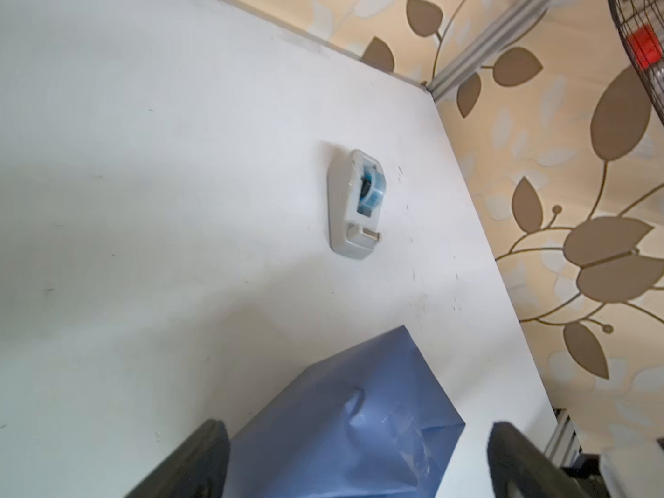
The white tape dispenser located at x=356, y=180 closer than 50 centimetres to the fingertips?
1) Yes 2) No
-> 1
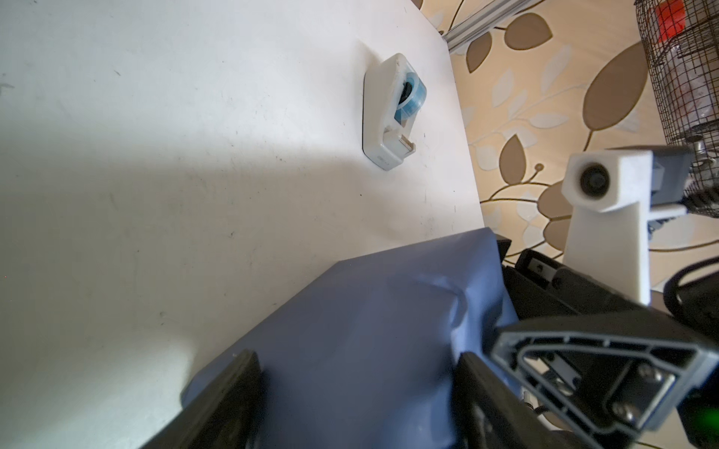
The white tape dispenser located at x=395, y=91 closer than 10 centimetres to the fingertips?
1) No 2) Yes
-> 1
